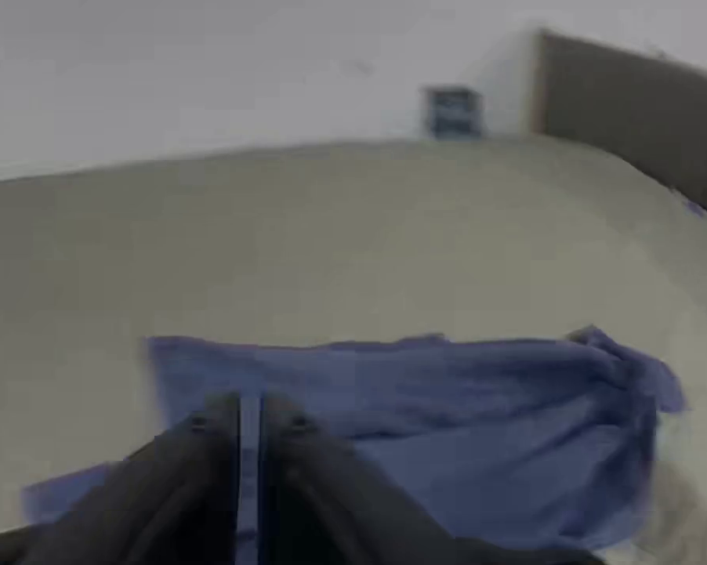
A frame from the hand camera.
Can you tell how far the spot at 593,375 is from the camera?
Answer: around 452 mm
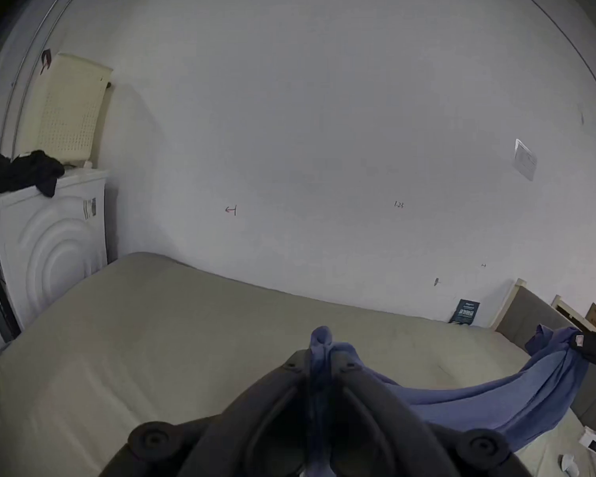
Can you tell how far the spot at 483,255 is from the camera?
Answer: around 895 mm
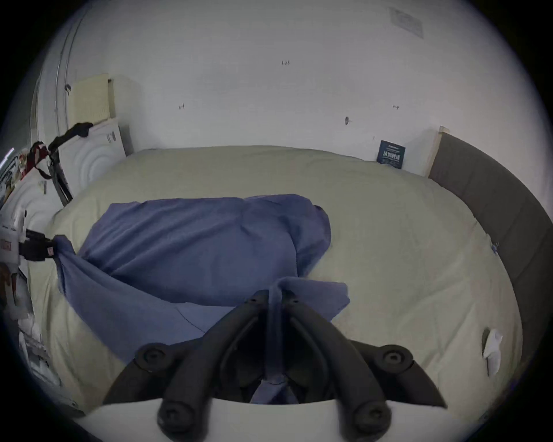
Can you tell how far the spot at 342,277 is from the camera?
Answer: around 236 mm
